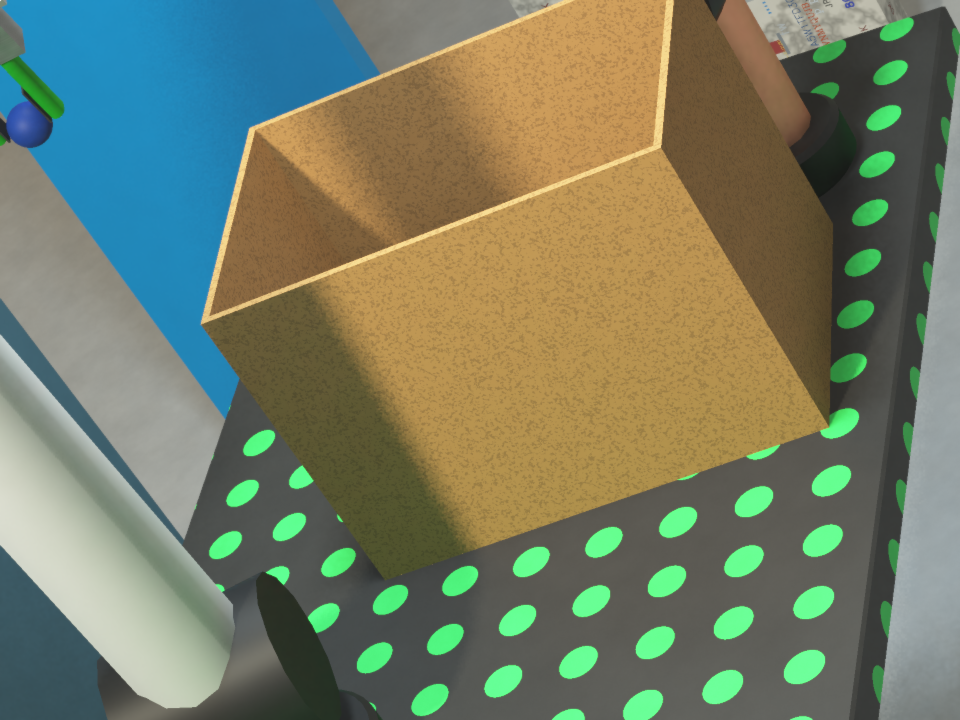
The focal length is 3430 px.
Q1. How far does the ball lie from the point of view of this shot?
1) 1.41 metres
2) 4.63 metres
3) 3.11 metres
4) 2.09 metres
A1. 4) 2.09 metres

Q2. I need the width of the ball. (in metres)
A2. 0.03 metres.

